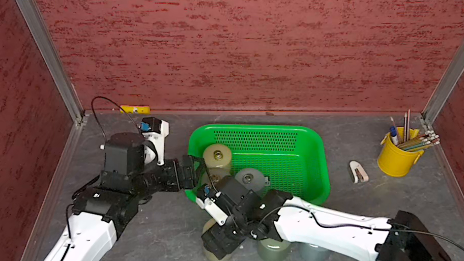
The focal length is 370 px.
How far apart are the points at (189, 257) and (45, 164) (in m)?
0.52
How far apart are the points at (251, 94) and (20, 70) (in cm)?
66.1
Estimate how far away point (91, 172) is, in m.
1.08
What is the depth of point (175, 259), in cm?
91.4
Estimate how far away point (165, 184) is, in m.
0.71
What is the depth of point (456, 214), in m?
1.01
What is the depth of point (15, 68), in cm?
92.7
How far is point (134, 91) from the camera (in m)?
1.20
